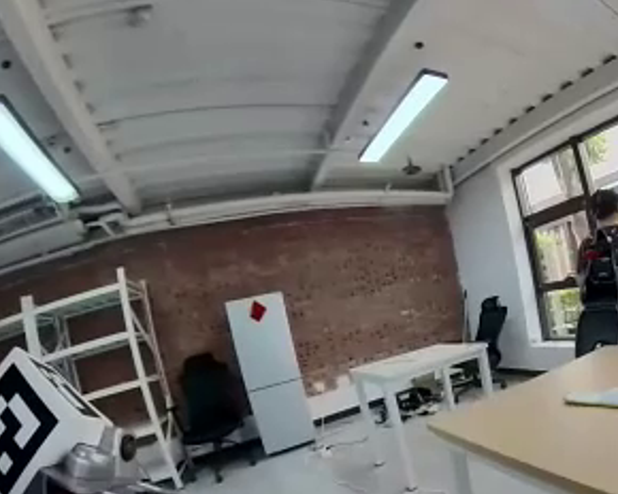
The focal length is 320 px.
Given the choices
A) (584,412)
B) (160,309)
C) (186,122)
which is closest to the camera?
(584,412)

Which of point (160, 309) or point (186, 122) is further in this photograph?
point (160, 309)

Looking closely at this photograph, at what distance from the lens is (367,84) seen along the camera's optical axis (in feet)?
7.159

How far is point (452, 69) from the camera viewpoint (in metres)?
2.273

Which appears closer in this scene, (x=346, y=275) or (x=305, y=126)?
(x=305, y=126)

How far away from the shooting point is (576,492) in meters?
0.264

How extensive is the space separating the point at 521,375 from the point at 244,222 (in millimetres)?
3581

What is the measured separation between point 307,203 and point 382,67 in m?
1.740

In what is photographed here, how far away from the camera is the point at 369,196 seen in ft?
11.971

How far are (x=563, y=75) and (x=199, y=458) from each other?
15.924 feet

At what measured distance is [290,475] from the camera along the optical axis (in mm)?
2077

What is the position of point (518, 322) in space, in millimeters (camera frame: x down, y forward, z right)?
(737, 2990, 2292)

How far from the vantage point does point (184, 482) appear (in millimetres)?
2445

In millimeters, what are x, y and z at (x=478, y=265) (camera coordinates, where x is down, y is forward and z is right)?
(133, 3656, 2049)

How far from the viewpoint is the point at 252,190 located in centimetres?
383.4

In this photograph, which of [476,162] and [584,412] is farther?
[476,162]

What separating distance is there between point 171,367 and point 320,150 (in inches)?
96.47

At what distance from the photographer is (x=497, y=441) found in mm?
486

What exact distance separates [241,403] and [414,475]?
2.108 meters

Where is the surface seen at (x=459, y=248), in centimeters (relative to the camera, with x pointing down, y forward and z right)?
(-6.7, 400.6, 192.9)

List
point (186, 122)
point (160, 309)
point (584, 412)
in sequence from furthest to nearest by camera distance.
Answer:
1. point (160, 309)
2. point (186, 122)
3. point (584, 412)

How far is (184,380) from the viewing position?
2.892 m

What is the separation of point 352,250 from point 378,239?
35.7cm
